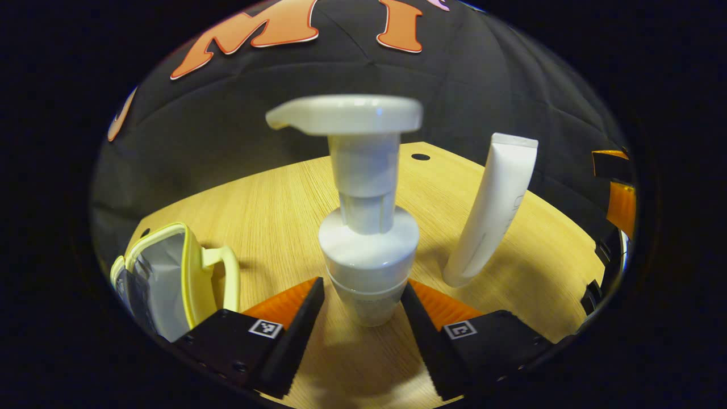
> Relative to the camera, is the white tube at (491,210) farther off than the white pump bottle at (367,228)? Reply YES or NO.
YES
